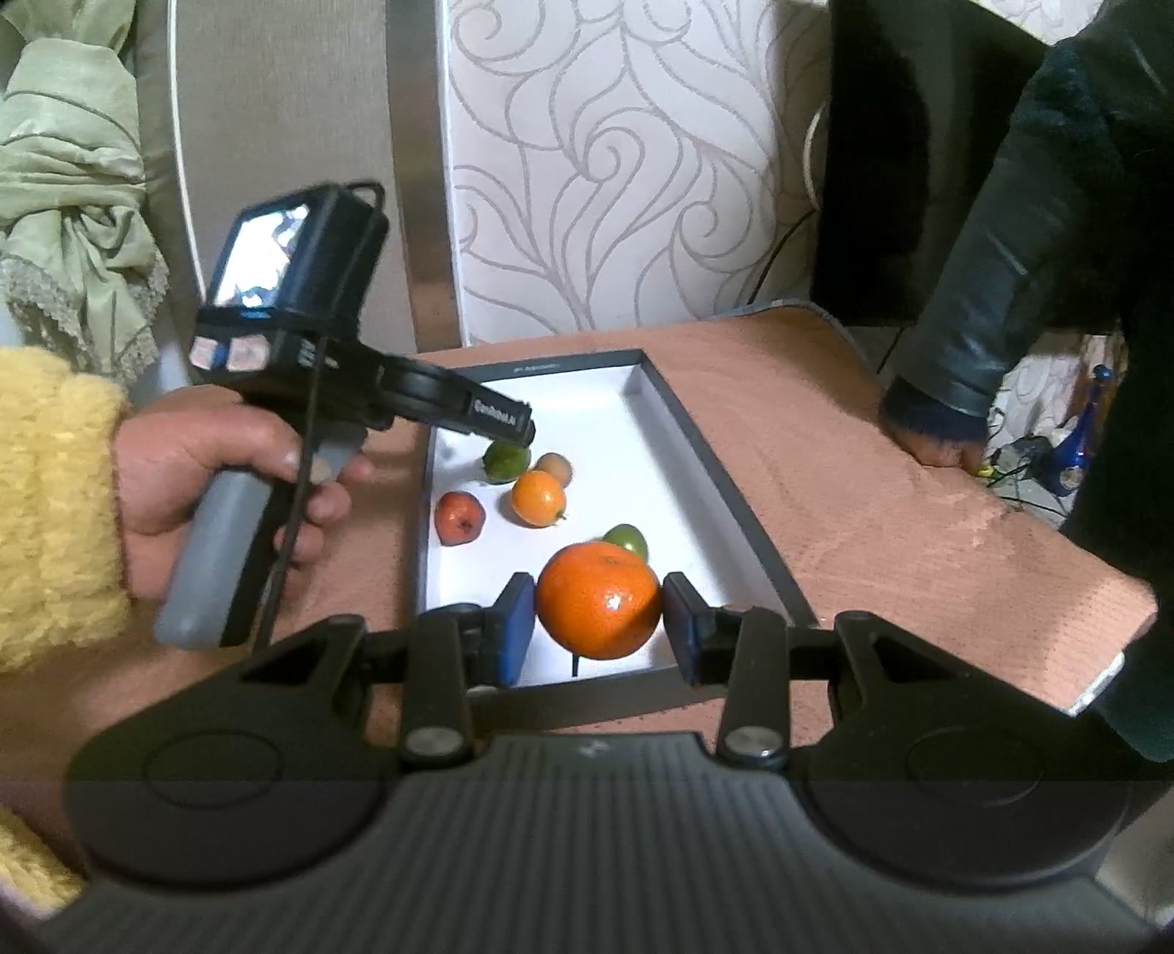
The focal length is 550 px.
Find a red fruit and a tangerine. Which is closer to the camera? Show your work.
Red fruit: pixel (459, 518), depth ~ 30.6 cm
Tangerine: pixel (599, 610), depth ~ 13.1 cm
Compare the depths: 13.1 < 30.6
Answer: tangerine
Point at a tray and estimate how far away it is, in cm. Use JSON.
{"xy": [726, 489], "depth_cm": 31.1}
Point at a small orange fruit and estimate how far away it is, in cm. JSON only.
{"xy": [538, 497], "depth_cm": 32.1}
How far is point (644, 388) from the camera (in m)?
0.450
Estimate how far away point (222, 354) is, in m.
0.166
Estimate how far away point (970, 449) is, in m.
0.372
